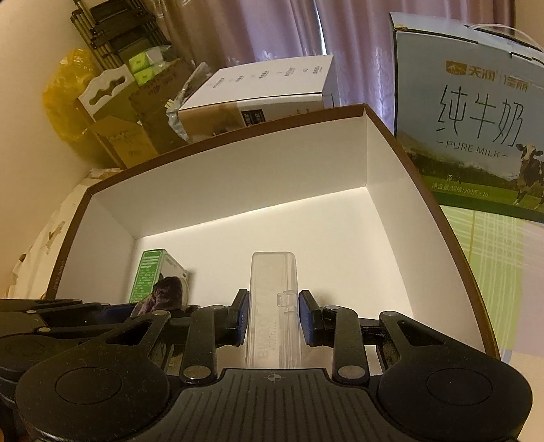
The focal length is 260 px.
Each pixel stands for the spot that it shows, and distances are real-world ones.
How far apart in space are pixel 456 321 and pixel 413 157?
6.91 inches

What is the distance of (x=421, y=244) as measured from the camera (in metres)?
0.177

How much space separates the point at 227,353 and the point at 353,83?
1.254 meters

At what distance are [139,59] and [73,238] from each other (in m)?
1.078

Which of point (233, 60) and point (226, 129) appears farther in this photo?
point (233, 60)

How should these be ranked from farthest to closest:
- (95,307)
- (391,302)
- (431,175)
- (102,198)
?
(102,198)
(431,175)
(391,302)
(95,307)

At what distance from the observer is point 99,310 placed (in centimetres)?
14.9

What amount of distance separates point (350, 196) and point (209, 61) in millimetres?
1412

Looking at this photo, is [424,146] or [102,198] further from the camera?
[102,198]

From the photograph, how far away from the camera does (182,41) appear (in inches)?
49.57

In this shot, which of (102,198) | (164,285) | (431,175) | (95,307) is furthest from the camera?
(102,198)

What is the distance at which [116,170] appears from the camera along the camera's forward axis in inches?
43.45

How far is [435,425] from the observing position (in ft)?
0.106

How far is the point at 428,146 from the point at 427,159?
1.8cm

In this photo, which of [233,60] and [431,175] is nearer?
[431,175]

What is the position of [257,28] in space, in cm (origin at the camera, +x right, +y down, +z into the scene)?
(-7.2, -96.2, 105.5)

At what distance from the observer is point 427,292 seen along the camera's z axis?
0.567 ft

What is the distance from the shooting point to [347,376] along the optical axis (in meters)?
0.054

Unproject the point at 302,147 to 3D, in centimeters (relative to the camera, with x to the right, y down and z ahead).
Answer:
(3.1, -7.6, 26.5)

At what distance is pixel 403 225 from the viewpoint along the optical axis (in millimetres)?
211

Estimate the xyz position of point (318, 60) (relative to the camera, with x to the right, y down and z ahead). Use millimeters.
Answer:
(59, -208, 292)

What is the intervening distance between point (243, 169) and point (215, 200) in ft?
0.192

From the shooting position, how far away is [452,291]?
0.130 meters
